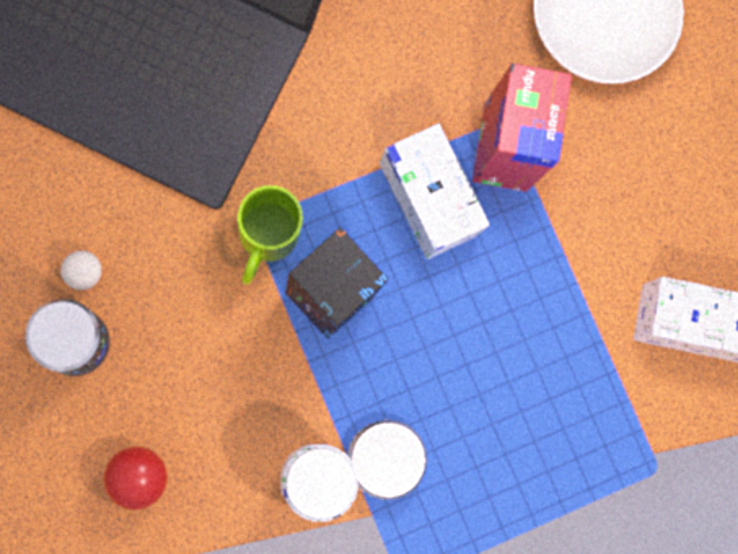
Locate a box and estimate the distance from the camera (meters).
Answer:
[432, 191], 1.421 meters

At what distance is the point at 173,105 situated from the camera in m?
1.475

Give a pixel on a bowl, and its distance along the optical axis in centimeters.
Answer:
(608, 10), 154.1 centimeters

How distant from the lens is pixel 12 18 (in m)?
1.471

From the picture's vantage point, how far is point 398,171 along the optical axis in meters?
1.420

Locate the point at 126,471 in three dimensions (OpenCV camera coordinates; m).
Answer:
(-0.251, 0.202, 1.369)

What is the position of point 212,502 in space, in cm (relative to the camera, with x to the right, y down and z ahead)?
(-17.0, 24.5, 143.6)

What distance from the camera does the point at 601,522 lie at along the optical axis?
7.630 feet

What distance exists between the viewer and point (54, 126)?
4.791 feet

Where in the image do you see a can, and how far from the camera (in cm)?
(388, 458), 142.2 cm

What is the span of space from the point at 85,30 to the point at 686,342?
75.0 cm

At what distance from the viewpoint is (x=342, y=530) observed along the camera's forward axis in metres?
2.286

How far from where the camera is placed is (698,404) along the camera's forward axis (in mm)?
1496

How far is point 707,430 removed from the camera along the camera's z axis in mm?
1493
